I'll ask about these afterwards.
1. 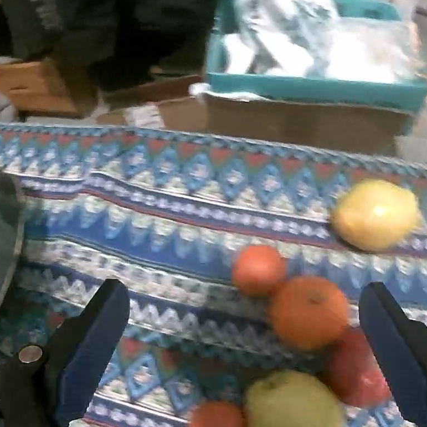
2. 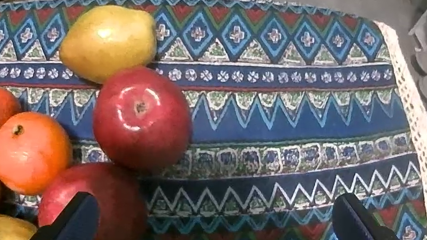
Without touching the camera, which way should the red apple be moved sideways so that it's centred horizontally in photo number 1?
left
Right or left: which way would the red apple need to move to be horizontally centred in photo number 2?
right
